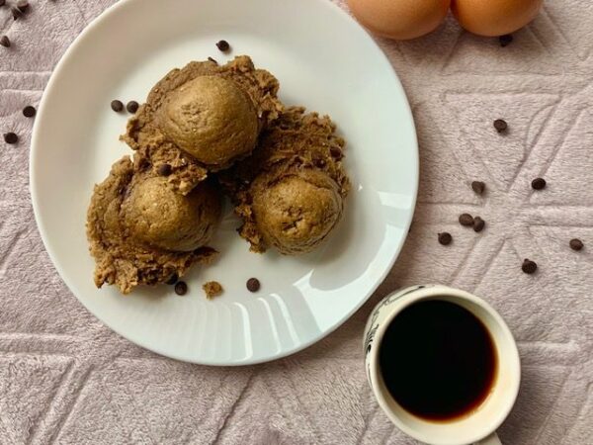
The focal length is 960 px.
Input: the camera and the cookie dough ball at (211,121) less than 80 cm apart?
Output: Yep.
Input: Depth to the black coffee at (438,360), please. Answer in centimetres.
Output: About 51.1 cm.
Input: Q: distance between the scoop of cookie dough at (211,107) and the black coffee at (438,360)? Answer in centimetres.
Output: About 18.0 cm.
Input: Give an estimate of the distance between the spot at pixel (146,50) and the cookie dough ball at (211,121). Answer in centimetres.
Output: About 9.0 cm.
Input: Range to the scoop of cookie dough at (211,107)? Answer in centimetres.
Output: About 47.1 cm.
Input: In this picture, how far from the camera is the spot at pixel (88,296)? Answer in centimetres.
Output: About 53.2 cm.
